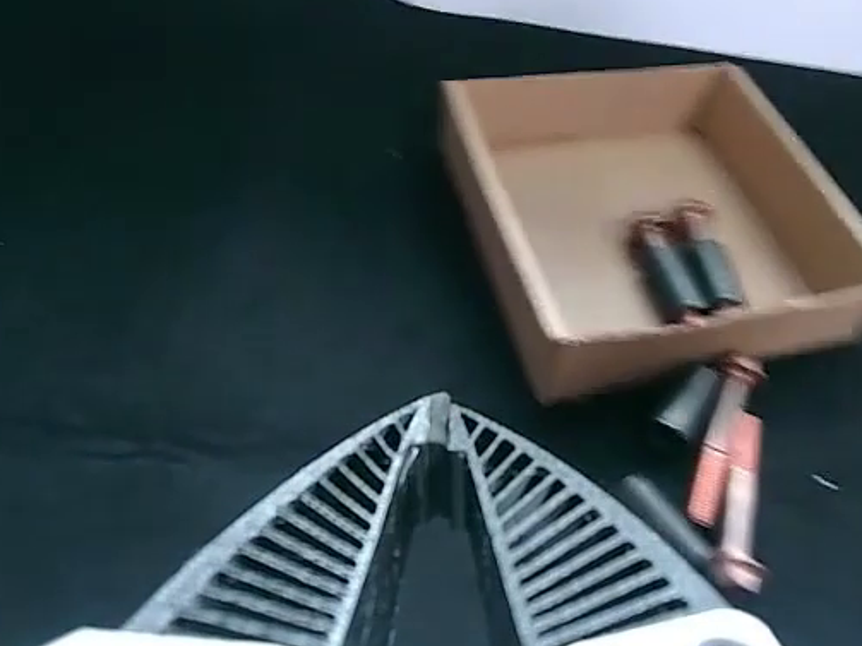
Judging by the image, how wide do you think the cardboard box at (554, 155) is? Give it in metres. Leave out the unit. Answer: 0.148
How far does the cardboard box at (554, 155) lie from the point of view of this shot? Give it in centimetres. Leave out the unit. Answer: 35.8
